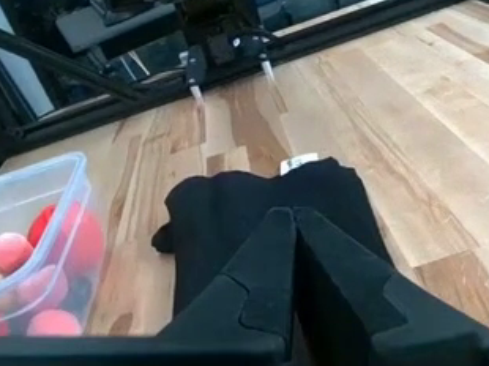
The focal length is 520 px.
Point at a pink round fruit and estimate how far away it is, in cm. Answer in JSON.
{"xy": [51, 276], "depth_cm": 32.5}
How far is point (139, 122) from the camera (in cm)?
73.7
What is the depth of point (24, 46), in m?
0.719
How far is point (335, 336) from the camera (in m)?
0.071
